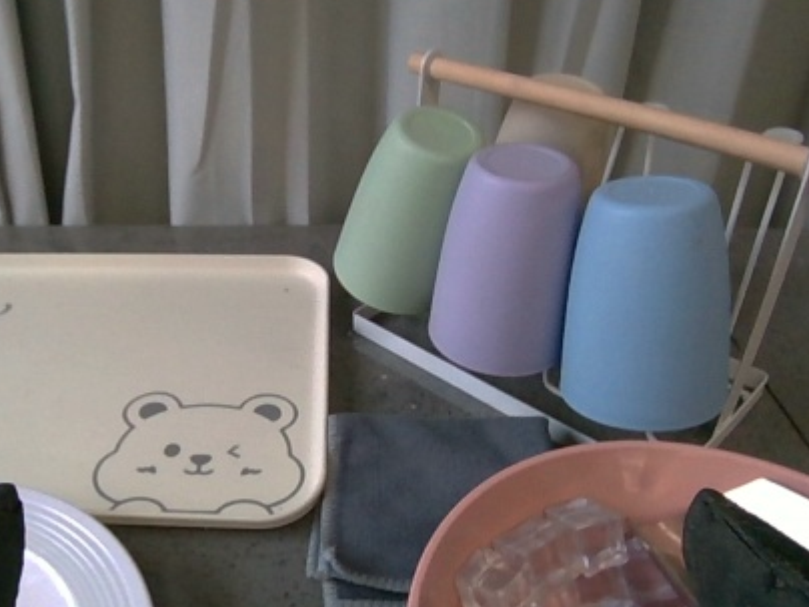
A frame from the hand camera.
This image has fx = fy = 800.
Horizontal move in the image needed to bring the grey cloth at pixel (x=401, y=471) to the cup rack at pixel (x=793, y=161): right.
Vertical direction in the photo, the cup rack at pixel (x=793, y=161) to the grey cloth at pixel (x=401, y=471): down.
